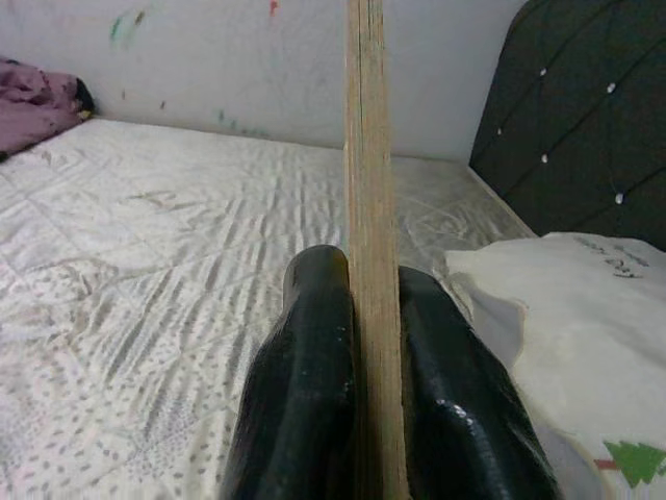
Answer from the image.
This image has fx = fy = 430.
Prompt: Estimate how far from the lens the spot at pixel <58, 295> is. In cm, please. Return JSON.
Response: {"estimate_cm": 61.3}

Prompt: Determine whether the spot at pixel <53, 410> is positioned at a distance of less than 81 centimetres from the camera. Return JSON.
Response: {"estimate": true}

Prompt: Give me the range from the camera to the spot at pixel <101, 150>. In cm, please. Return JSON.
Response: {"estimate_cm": 111.2}

